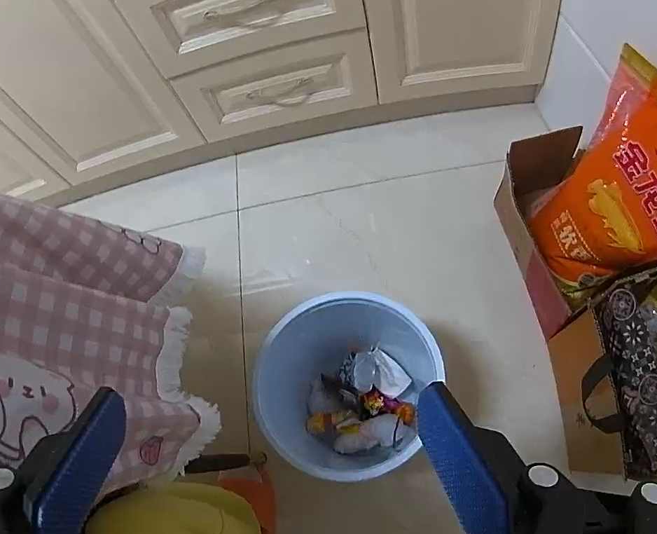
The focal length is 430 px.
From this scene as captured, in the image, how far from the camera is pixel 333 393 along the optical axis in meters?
0.729

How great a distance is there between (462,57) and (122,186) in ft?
2.956

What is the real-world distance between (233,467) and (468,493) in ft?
2.181

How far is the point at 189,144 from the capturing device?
3.107 feet

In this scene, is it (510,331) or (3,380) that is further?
(510,331)

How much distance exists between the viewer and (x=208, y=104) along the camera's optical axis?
83.8 centimetres

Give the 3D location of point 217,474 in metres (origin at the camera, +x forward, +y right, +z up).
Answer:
(0.700, -0.192, -0.377)

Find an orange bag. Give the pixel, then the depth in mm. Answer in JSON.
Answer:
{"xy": [626, 201], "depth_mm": 540}

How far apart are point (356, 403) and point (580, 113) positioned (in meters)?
0.729

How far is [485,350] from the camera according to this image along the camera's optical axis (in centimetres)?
76.5

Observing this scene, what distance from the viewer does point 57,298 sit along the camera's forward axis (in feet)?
0.867

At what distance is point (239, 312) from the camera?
871 mm

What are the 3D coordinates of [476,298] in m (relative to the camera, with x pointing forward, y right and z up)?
(0.806, 0.289, -0.060)

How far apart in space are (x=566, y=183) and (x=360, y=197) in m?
0.442

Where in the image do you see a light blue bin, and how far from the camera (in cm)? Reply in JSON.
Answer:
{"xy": [279, 333], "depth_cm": 56.4}

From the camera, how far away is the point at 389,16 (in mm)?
694

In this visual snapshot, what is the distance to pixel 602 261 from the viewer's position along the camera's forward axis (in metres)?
0.610

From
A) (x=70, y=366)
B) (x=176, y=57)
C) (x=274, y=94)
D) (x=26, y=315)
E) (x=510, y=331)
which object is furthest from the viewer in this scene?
(x=274, y=94)
